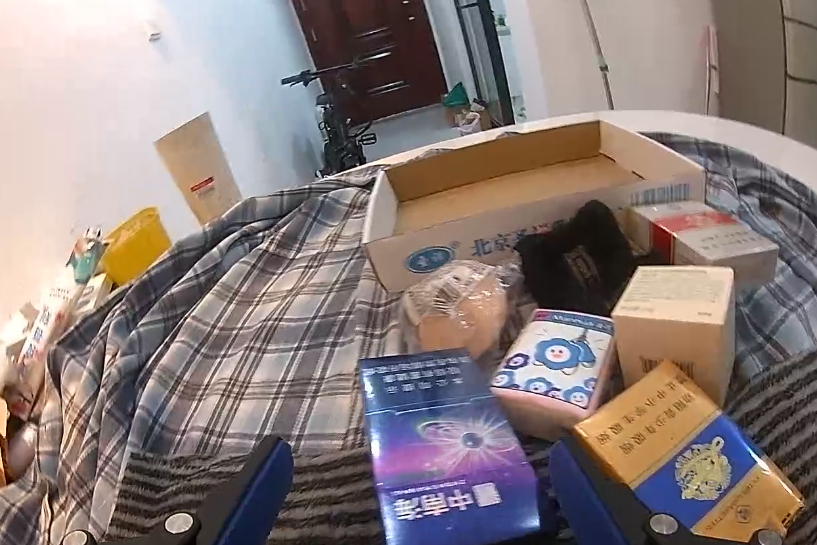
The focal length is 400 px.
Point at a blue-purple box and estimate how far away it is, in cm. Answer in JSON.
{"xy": [448, 453], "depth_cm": 12.5}
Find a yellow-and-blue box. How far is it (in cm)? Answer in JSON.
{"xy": [685, 461], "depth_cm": 11.2}
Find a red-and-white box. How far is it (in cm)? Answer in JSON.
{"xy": [705, 236], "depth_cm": 17.0}
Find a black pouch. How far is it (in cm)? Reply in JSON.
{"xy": [580, 263], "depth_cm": 21.1}
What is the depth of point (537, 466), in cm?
14.9
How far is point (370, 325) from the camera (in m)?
0.27
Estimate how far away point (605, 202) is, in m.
0.23
